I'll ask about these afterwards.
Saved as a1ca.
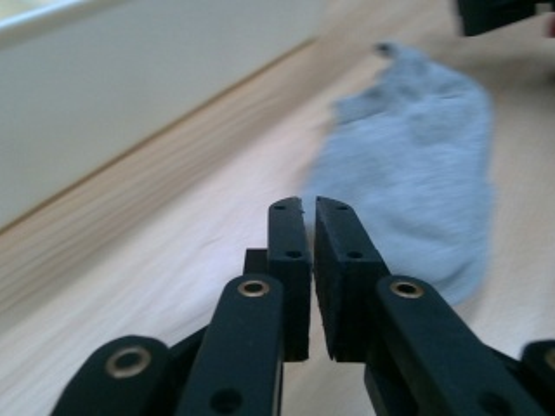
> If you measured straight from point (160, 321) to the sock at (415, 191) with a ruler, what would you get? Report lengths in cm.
~12.0 cm
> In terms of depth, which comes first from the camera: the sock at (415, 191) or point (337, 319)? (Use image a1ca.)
point (337, 319)
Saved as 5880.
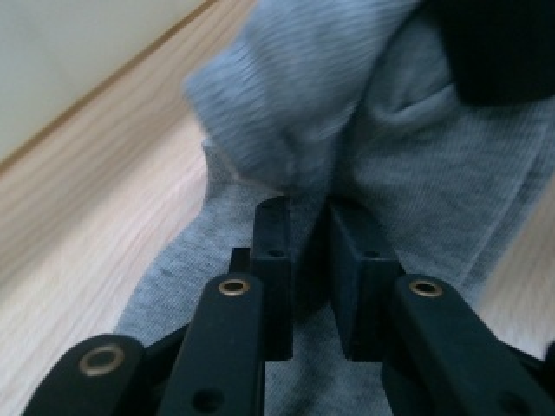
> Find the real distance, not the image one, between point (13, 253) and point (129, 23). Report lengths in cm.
~9.5 cm
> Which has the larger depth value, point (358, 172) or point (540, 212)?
point (540, 212)
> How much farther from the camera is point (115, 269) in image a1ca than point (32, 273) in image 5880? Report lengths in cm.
3.2 cm
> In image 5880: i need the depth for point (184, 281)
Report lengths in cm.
~9.7 cm
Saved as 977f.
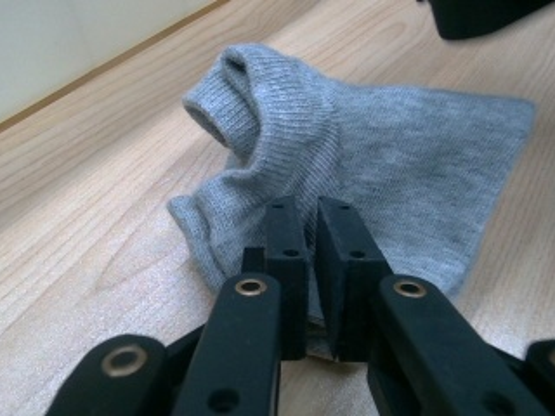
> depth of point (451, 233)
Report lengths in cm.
~11.6 cm
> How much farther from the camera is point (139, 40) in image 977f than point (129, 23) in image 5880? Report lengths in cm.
3.0 cm
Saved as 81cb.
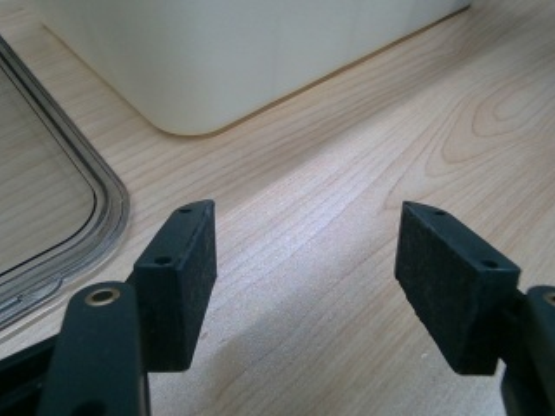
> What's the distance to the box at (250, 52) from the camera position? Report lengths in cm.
~16.1 cm
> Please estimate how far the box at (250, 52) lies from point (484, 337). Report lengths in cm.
~13.7 cm
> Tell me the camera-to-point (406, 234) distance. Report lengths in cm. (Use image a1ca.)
~15.7 cm
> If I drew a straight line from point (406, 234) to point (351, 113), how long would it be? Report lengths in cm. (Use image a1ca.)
~8.2 cm
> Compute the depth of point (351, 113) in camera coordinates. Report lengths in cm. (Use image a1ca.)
~20.7 cm
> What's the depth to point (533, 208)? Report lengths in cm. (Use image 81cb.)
~16.2 cm
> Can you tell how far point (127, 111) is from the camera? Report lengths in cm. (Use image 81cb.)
~19.1 cm
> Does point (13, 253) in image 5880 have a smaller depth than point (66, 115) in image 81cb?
yep
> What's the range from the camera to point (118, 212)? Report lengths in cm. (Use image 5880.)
~12.6 cm
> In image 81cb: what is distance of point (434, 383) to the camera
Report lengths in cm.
~11.4 cm
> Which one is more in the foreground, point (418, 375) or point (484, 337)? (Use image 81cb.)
point (484, 337)
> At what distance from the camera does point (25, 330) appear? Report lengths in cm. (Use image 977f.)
~10.3 cm
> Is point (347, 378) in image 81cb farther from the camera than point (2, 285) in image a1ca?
nope
